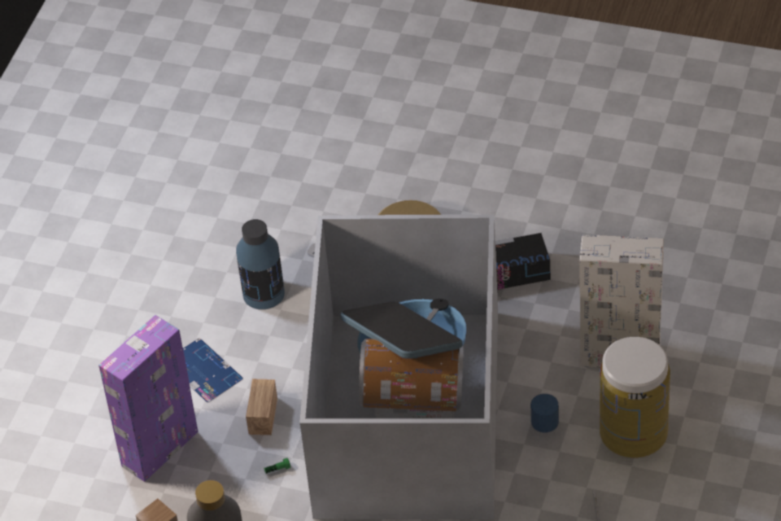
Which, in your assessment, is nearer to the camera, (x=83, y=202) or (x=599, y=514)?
(x=599, y=514)

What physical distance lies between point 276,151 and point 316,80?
0.443 feet

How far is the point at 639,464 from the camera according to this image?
2.775 metres

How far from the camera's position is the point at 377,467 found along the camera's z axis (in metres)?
2.676

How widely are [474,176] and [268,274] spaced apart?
0.325 meters

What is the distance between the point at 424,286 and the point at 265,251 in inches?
7.45

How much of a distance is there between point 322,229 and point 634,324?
0.369 m

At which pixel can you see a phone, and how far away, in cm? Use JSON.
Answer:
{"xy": [401, 330], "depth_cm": 270.4}

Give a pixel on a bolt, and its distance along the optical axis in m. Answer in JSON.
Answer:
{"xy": [278, 466], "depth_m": 2.791}

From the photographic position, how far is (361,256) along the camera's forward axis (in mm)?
2865

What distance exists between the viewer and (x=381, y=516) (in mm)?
2741

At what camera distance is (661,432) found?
276.1 centimetres

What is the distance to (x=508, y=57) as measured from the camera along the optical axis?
3.231 meters

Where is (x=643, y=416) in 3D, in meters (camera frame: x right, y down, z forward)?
(0.277, 0.170, 2.721)

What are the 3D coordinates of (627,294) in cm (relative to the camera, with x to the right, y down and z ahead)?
(26.4, 3.8, 277.2)

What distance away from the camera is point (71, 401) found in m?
2.884

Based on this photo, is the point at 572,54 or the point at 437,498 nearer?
the point at 437,498

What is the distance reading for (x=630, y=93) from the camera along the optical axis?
3.174m
